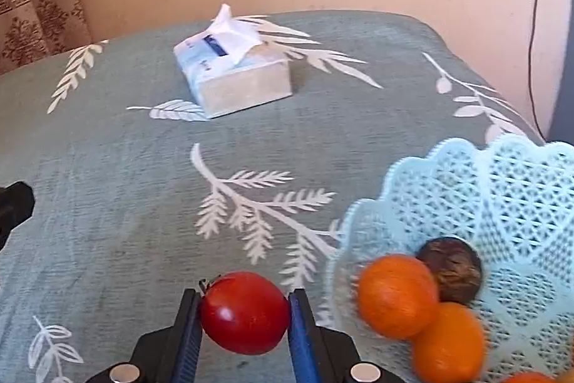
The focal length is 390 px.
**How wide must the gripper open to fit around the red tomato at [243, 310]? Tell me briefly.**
The width of the red tomato at [243, 310] is 2.7cm.

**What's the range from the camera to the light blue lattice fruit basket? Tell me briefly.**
From the viewpoint of this photo, the light blue lattice fruit basket is 17.7cm away.

